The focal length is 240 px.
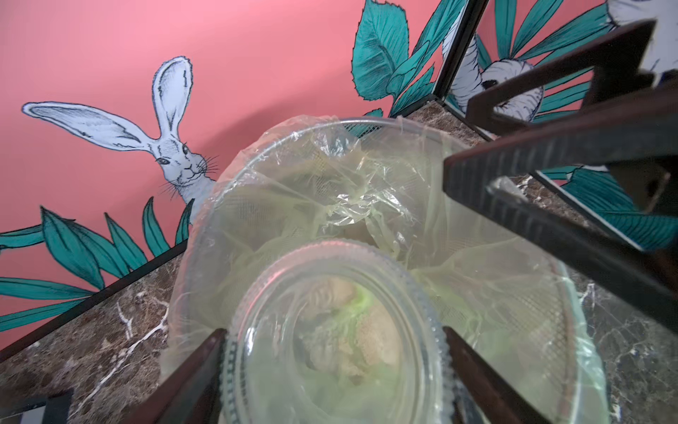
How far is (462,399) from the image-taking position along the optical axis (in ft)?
0.26

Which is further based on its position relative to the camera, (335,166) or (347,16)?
(347,16)

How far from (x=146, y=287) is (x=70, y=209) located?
174 mm

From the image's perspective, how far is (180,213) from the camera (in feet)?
1.46

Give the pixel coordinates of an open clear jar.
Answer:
(322,278)

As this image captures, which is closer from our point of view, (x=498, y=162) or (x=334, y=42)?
(x=498, y=162)

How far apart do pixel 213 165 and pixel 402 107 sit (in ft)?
1.66

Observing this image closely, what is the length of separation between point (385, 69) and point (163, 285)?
0.61 meters

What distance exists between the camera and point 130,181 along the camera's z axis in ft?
1.18

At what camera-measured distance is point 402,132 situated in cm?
22.4

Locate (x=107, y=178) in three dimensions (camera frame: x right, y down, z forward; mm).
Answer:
(-321, -35, 338)

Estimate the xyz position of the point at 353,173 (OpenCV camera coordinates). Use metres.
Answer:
(0.022, -0.033, 0.265)

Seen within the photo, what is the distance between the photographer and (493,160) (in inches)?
2.83

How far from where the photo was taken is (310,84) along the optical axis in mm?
440

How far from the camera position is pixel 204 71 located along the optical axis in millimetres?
324

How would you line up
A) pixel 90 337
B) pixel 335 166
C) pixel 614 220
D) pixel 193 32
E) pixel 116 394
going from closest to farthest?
1. pixel 335 166
2. pixel 193 32
3. pixel 116 394
4. pixel 90 337
5. pixel 614 220

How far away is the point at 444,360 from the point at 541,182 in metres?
0.63

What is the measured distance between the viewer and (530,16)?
0.47 meters
